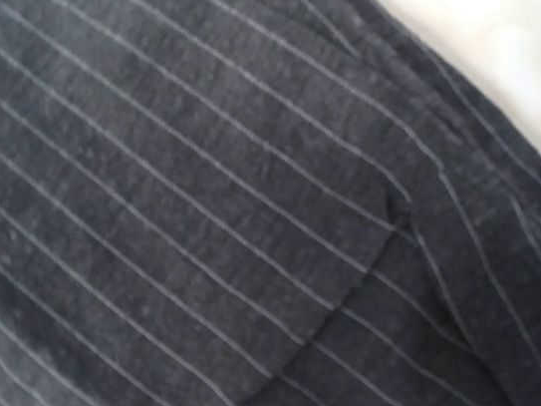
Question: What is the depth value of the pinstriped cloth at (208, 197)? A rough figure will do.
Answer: 14cm, roughly.

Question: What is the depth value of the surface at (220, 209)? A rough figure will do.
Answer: 14cm, roughly.

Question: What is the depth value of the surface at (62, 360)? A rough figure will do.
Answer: 14cm, roughly.

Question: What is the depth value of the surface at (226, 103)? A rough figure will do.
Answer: 14cm, roughly.

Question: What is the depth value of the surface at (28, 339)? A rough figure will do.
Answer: 15cm, roughly.

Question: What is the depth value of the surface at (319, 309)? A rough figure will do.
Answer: 13cm, roughly.

